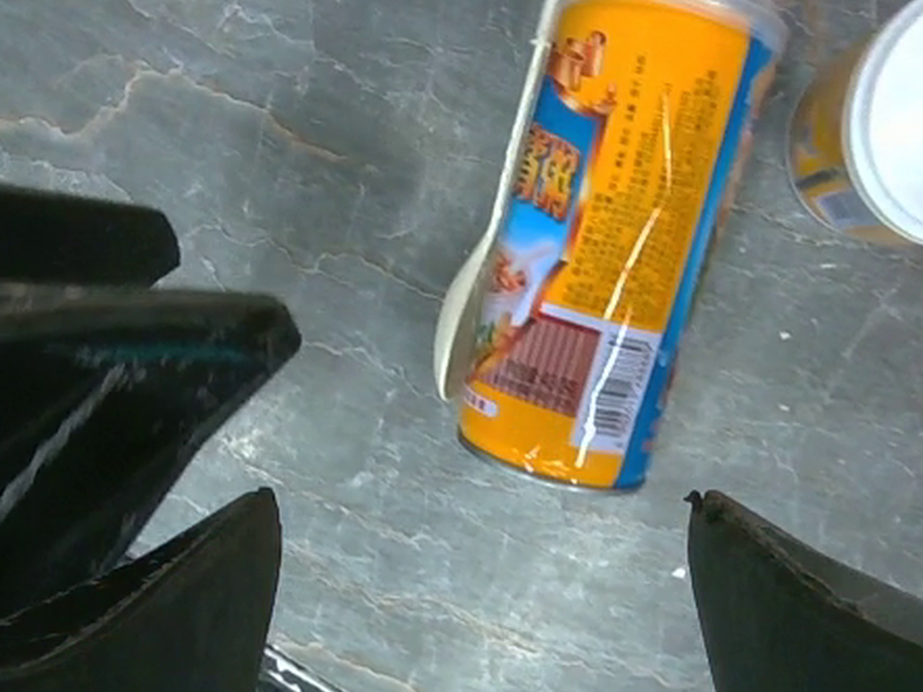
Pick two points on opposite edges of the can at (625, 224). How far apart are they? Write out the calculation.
Actual size ~ 5.8 cm
Edges: (513, 188), (707, 251)
Size in the image = sqrt((707 - 513)**2 + (251 - 188)**2) = 204 px
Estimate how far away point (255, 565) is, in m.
0.134
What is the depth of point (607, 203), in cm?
22.2
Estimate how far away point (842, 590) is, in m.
0.098
